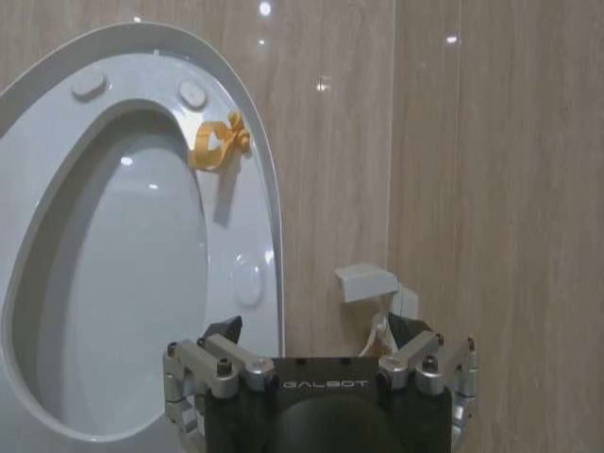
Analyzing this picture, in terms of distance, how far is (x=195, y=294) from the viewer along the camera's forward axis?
1.324 feet

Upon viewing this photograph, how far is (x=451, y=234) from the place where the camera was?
1.858 ft

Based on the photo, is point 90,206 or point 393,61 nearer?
point 90,206

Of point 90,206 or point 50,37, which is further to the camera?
point 50,37

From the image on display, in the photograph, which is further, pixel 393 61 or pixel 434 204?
pixel 393 61

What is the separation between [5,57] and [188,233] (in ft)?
1.860

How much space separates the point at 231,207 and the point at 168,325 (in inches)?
5.67

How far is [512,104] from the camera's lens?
1.451 ft

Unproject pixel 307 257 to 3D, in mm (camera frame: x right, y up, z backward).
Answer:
(3, -43, -677)

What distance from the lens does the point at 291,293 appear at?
0.672m

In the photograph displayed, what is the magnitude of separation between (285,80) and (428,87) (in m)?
0.320

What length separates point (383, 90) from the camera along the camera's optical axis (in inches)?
29.15

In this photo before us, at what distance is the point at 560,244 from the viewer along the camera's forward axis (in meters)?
0.359

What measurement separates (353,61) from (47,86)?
1.925 ft

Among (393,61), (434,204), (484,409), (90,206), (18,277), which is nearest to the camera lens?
(18,277)

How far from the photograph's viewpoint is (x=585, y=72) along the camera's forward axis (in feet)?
1.126

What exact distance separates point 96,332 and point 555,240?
0.563 metres

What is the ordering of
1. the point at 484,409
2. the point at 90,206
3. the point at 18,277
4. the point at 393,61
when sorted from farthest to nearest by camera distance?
the point at 393,61 → the point at 484,409 → the point at 90,206 → the point at 18,277

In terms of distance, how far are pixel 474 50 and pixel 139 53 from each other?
21.47 inches

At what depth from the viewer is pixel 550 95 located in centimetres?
38.3

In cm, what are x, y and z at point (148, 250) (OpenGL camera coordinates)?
(-20.6, -1.9, -39.9)

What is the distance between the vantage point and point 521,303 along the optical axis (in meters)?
0.408

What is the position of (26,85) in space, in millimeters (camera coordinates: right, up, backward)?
(-355, 139, -386)
